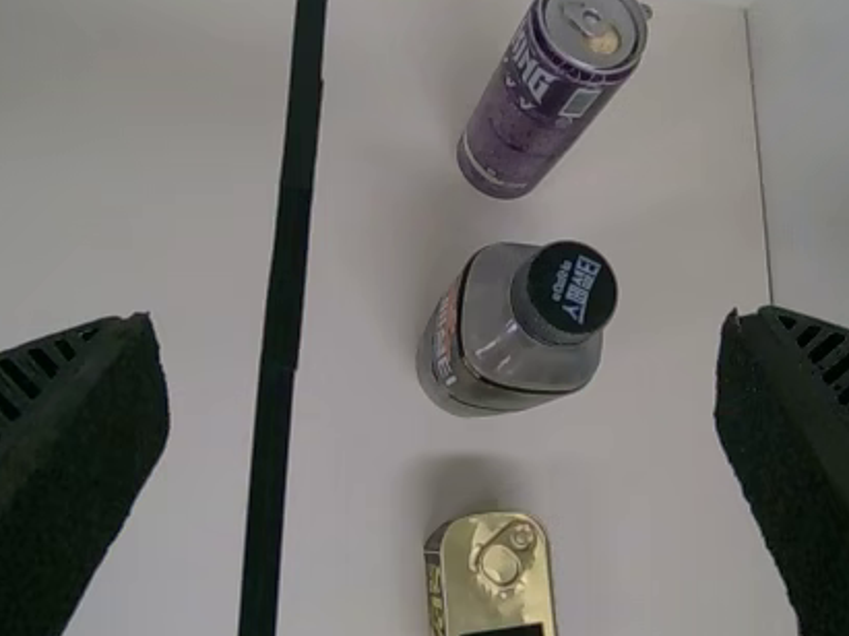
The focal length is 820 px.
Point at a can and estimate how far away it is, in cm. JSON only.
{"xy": [577, 44], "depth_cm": 36.9}
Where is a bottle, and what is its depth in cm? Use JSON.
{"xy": [513, 333], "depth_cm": 33.6}
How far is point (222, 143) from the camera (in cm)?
46.3
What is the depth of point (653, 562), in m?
0.466
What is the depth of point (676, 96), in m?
0.566
